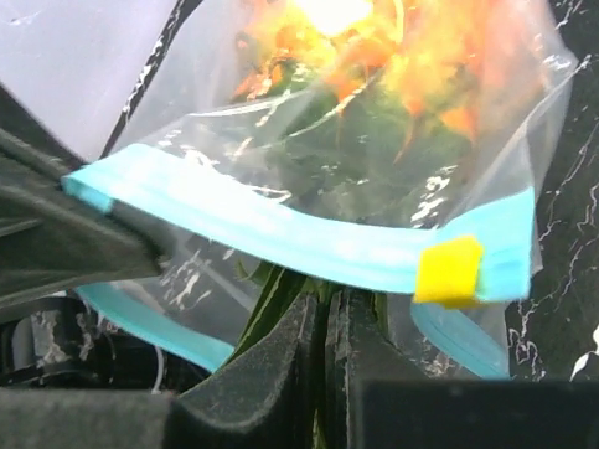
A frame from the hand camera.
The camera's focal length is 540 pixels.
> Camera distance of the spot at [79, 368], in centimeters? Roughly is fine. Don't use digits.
Forty centimetres.
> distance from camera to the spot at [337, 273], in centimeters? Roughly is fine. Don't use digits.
Eleven centimetres.
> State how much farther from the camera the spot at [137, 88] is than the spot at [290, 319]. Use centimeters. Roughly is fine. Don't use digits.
Fifty-four centimetres.
